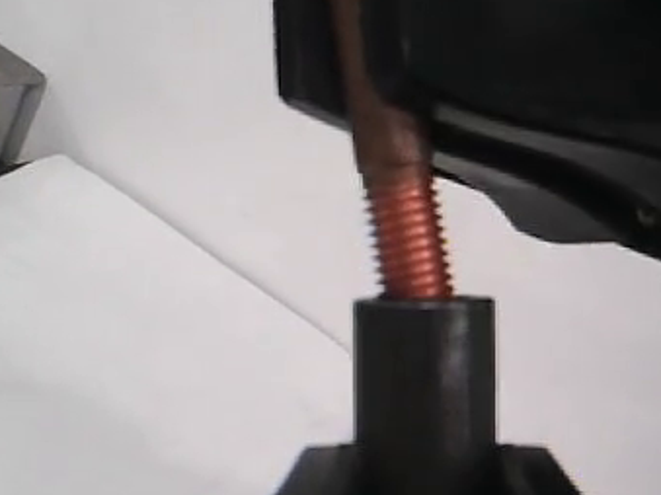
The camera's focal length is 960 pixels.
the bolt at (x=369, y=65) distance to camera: 123 mm
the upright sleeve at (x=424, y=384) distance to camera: 113 mm
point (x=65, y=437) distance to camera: 544 mm
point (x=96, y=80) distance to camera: 787 mm
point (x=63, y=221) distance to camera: 729 mm
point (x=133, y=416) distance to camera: 583 mm
